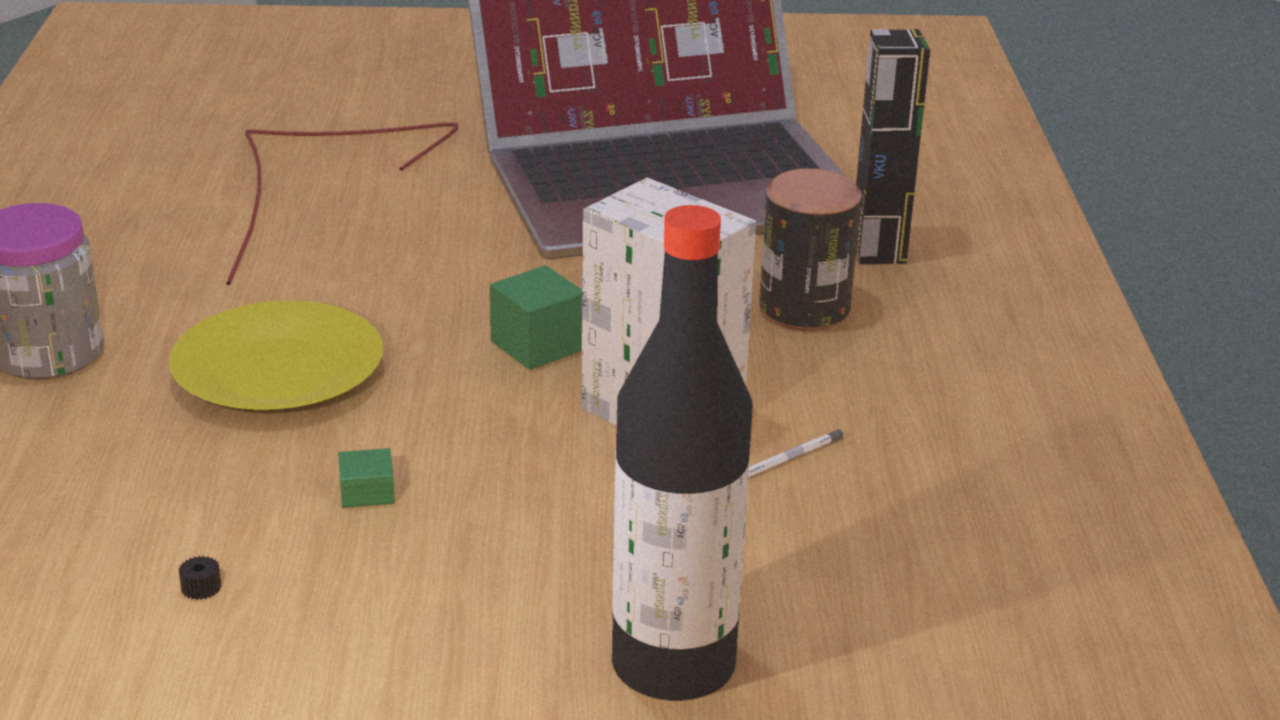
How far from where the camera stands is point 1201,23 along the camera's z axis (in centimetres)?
417.3

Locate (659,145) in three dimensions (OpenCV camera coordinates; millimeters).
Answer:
(18, -200, 1739)

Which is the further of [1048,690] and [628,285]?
[628,285]

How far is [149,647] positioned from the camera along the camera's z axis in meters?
1.135

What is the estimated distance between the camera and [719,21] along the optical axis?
1785 mm

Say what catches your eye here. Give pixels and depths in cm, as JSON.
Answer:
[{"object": "block", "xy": [536, 316], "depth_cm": 139.6}]

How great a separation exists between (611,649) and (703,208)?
30.4 centimetres

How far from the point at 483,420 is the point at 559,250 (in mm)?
254

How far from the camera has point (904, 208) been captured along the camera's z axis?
1.550m

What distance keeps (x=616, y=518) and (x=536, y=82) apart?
2.487 feet

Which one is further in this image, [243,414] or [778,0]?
[778,0]

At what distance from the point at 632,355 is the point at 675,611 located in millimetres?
286

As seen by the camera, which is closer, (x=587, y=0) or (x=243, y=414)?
(x=243, y=414)

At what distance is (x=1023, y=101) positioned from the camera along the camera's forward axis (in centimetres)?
188.0

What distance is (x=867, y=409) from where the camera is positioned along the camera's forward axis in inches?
54.43

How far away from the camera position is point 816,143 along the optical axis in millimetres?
1753

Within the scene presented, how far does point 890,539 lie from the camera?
49.06 inches

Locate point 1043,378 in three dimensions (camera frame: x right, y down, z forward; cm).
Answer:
(30.8, 1.4, 142.6)
